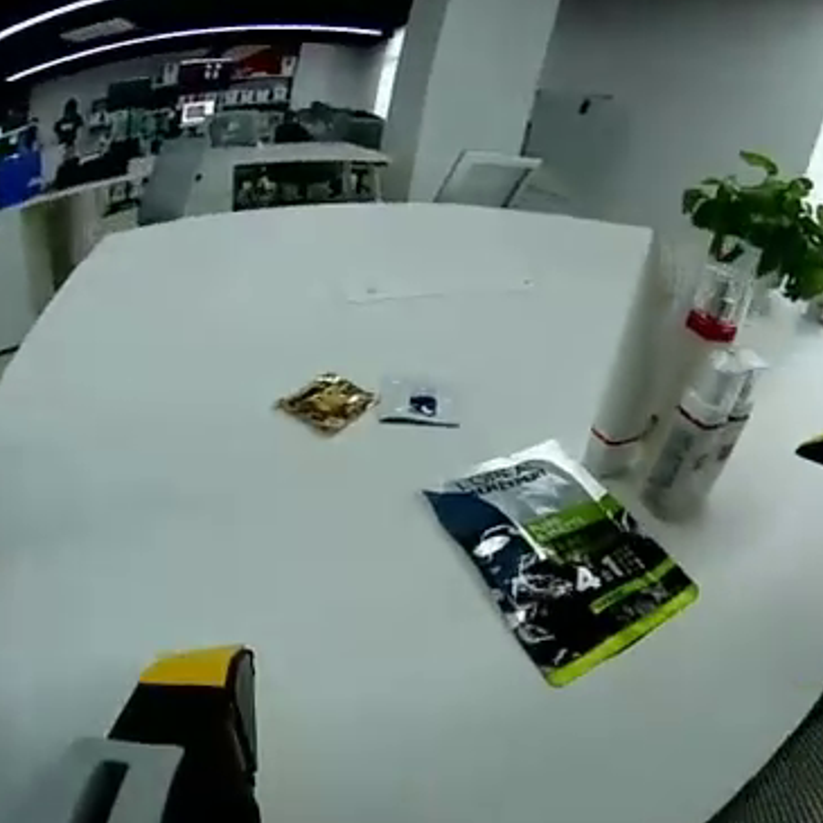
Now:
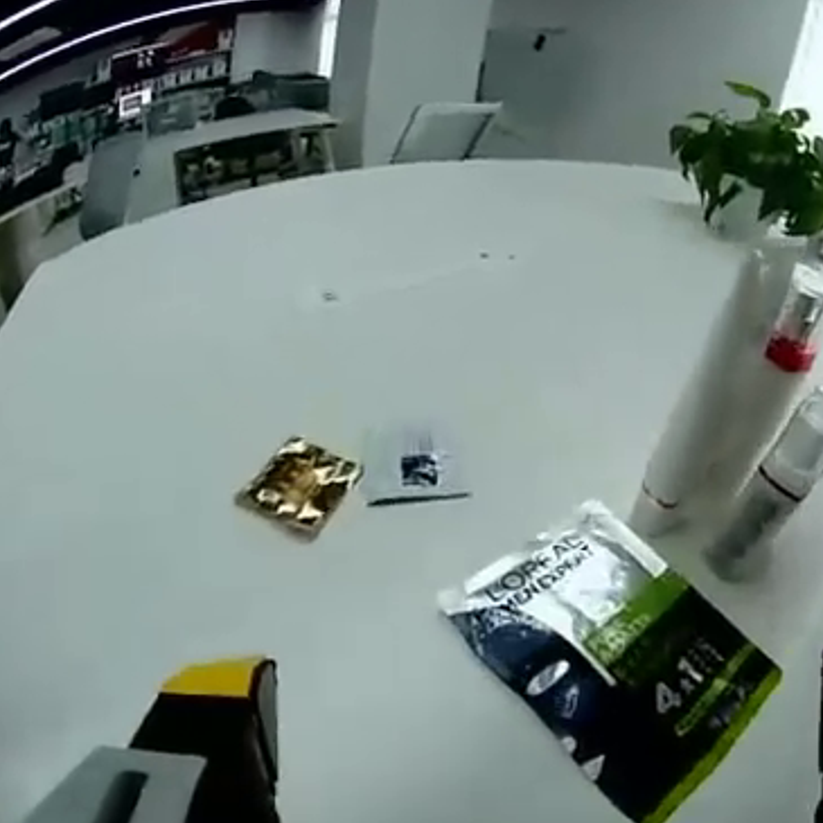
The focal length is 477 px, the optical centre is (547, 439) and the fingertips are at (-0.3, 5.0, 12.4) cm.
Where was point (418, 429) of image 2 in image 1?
[428, 381]
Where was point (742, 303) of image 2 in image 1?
[651, 271]
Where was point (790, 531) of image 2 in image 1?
[721, 486]
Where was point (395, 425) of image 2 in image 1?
[410, 376]
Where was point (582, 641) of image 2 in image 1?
[525, 526]
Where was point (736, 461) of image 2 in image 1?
[667, 411]
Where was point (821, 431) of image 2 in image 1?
[724, 372]
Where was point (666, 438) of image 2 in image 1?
[608, 385]
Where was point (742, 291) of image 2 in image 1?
[650, 263]
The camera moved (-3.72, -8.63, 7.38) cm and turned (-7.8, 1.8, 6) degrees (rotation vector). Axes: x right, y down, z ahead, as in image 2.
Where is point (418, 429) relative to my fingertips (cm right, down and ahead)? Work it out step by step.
In image 1: (428, 381)
Lens distortion: small
Without the rotation = (428, 381) rotated by (7.8, -1.8, -6) degrees = (400, 327)
Parallax in y = 327 − 429 = -102 px
Pixels from centre = 327 − 439 = -112 px
Depth = (focal length × move down − pixels from centre × move ahead) / parallax = (477 × (-8.63) − (-112) × 7.38) / (-102) = (-4116.51 − (-826.56)) / (-102) = -3289.95 / (-102) = 32.3 cm
Right of the camera ≈ -9.0 cm
Down from the camera ≈ -0.7 cm
From the fingertips = (right, down, depth) − fingertips = (-9.0, -0.7, 32.3) − (-0.3, 5.0, 12.4) = (-8.7, -5.7, 19.9) cm
Is that point where the fingertips would close? no
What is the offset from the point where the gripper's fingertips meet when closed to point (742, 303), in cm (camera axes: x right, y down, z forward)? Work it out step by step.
In image 1: (651, 271)
Lens distortion: too large to triangulate
Depth ≈ 17.7 cm
Right of the camera ≈ 8.0 cm
Down from the camera ≈ -5.6 cm
From the fingertips = (right, down, depth) − fingertips = (8.0, -5.6, 17.7) − (-0.3, 5.0, 12.4) = (8.3, -10.6, 5.3) cm
Is that point where the fingertips would close? no
